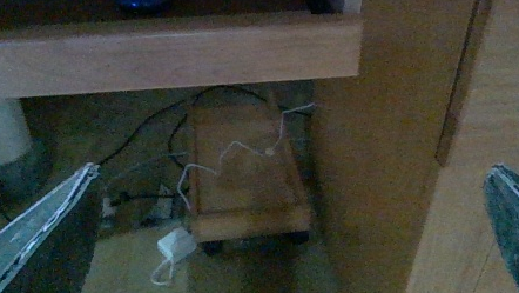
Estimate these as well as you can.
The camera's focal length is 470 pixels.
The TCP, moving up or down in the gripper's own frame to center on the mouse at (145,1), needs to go 2.2 inches down.
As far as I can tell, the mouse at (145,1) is 13.8 inches from the camera.
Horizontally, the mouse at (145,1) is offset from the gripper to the left.
